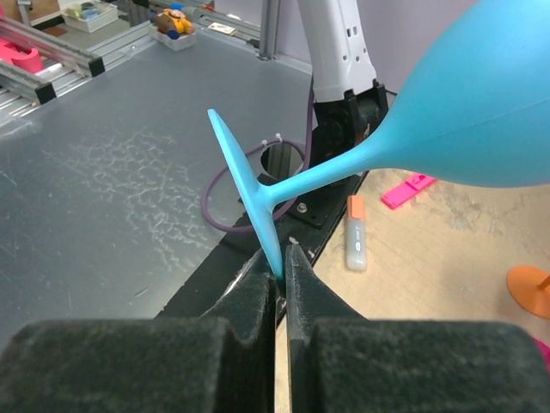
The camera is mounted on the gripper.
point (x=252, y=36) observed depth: 32.7 inches
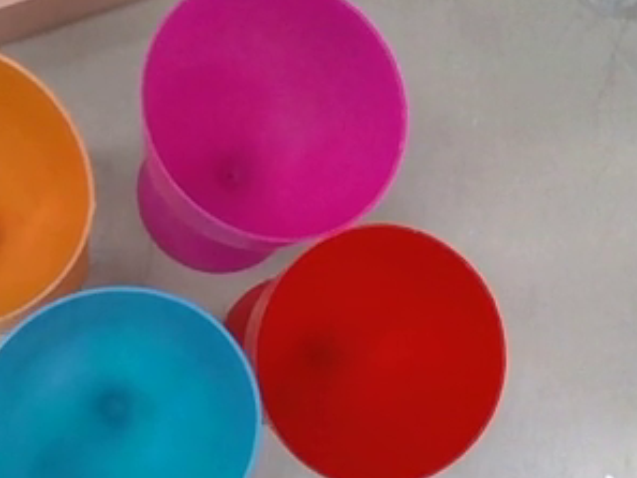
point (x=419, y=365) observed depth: 13.6 inches
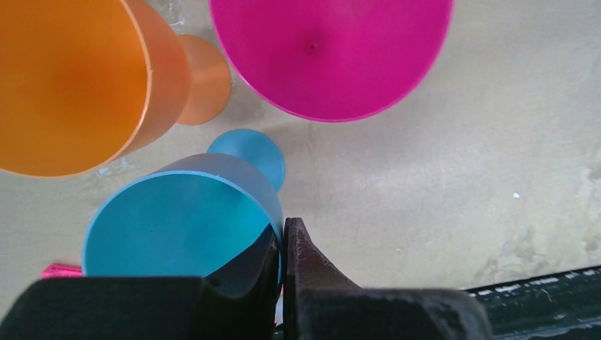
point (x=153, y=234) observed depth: 5.9 inches
